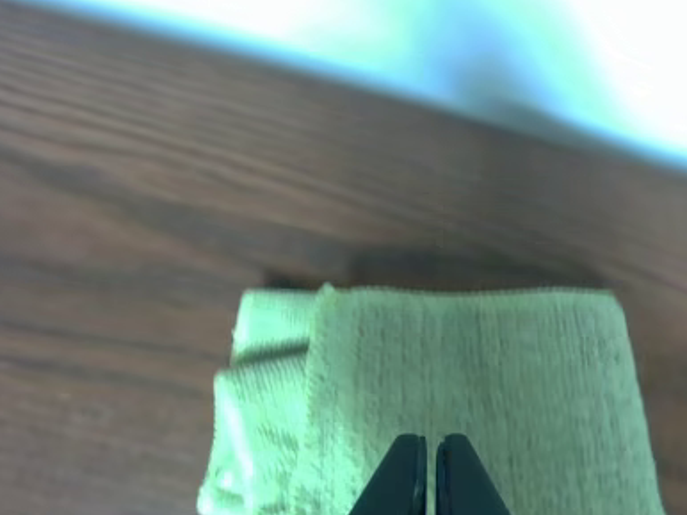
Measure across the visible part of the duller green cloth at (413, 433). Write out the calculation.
True size ~ 15.4 cm
Opposite edges: (216, 433), (646, 433)
Size in pixels = 646 - 216 = 430 px
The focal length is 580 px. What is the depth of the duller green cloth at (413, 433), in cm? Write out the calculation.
Depth = focal length * true size / size in pixels = 580 * 15.4 / 430 = 20.8 cm
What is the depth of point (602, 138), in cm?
29.1
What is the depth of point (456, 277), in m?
0.257
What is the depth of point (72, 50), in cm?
27.3
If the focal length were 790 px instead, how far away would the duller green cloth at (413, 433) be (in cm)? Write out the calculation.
Depth = focal length * true size / size in pixels = 790 * 15.4 / 430 = 28.3 cm
